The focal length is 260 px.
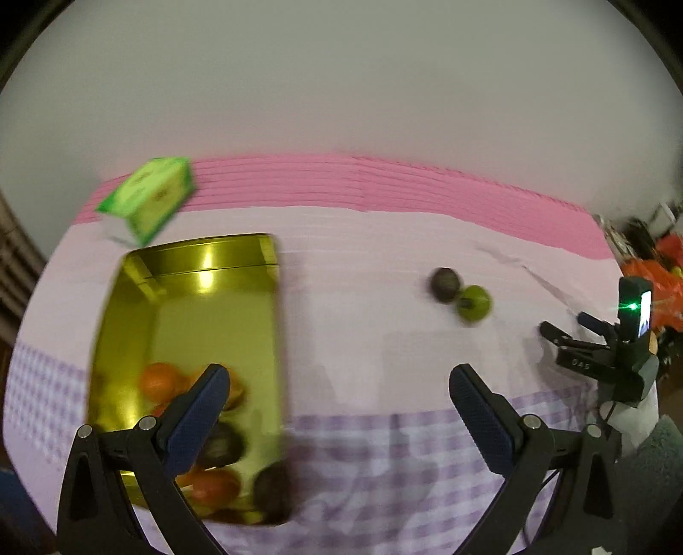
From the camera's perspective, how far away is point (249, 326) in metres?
0.23

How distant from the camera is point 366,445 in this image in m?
0.19

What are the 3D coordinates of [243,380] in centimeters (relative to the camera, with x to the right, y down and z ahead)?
(-8.2, 7.7, 20.5)

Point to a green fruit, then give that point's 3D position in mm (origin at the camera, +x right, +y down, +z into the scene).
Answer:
(473, 302), at (131, 12, 237)

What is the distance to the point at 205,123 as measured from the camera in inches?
13.15

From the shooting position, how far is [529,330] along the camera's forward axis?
0.25m

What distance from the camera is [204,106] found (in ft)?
1.01

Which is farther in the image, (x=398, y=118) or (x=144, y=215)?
(x=398, y=118)

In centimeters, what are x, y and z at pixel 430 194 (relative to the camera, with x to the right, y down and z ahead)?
(14.1, -14.9, 37.2)

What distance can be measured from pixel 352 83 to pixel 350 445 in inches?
17.43

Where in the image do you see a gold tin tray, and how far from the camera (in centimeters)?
[188, 273], 25.3 centimeters

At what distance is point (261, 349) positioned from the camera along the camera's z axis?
22.2 centimetres

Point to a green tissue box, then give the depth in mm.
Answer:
[147, 199], 251 mm

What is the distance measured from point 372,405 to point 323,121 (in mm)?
395

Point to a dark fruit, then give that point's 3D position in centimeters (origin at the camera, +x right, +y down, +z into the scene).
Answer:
(445, 284), at (10.7, -0.6, 25.3)

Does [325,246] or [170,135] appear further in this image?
[170,135]

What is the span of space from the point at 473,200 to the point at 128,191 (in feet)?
1.69

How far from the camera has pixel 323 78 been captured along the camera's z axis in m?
0.29

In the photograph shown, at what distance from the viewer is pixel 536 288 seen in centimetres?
28.7

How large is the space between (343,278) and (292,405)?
13.6cm

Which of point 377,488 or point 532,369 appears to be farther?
point 532,369
